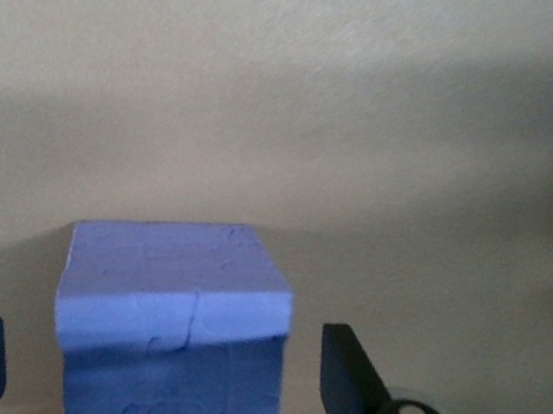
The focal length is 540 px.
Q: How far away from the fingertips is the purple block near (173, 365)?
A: 0.030 meters
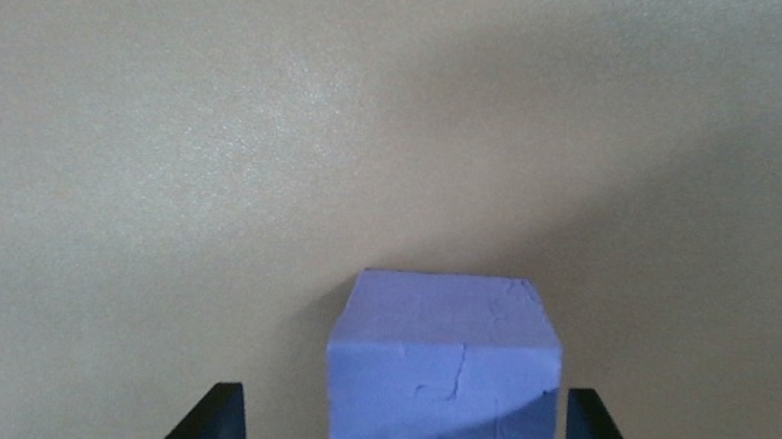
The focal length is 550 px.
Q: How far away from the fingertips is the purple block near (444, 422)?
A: 0.021 meters
